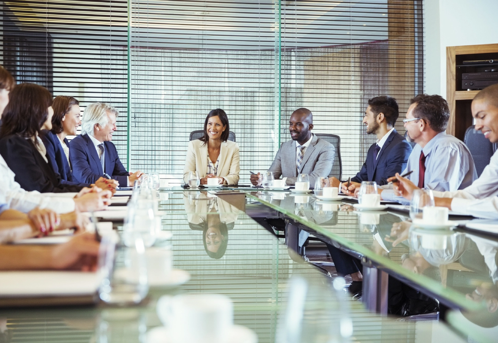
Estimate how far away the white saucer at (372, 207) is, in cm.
200.4
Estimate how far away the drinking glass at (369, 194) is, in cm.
202.9
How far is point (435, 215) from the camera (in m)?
1.466
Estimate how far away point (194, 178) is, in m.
3.518
